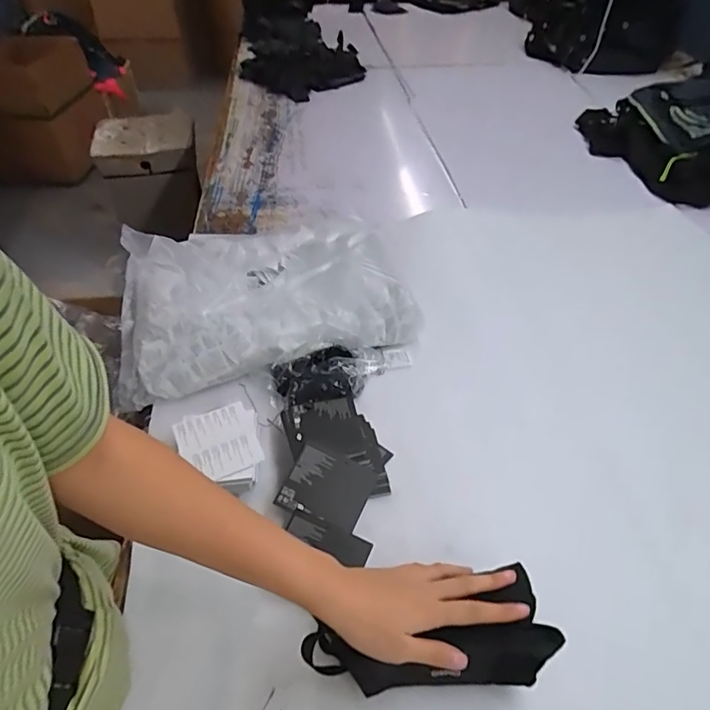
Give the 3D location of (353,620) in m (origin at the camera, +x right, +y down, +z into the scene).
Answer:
(-0.001, 0.210, 0.394)

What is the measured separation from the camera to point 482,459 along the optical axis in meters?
0.73

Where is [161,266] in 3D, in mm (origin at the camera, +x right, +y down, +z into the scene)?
(-317, -145, 815)

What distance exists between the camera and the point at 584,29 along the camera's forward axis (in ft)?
6.27

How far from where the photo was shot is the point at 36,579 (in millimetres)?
306

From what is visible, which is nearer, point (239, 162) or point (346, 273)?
point (346, 273)

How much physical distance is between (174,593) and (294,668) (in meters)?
0.15

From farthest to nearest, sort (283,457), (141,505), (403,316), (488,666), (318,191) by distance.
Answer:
(318,191)
(403,316)
(283,457)
(488,666)
(141,505)

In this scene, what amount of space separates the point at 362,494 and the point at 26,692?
0.36 m

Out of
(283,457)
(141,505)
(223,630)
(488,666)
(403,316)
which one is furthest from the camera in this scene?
(403,316)

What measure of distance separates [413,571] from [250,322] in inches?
16.90

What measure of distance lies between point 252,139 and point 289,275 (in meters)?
0.73

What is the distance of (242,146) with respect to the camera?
1.35 m

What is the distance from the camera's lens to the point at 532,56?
84.12 inches

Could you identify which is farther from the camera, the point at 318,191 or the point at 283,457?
the point at 318,191

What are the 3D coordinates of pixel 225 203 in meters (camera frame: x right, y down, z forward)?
(-0.294, -0.344, 1.129)

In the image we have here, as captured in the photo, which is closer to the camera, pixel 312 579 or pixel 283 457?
pixel 312 579

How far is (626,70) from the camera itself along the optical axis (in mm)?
1959

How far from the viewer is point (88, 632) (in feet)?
1.23

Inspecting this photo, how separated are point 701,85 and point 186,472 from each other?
1.98 m

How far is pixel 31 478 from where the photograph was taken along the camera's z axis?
289mm

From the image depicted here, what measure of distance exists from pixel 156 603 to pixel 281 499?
0.17 meters

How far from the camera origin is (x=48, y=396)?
0.954 ft
